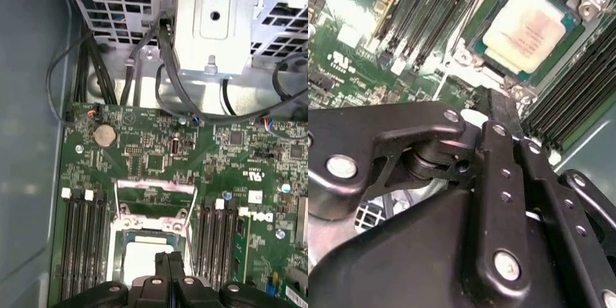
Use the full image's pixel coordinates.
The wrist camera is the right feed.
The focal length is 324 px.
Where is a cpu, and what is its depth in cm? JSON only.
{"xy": [529, 30], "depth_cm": 20.6}
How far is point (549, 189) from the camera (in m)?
0.10
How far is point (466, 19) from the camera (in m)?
0.21
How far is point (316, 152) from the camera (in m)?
0.07
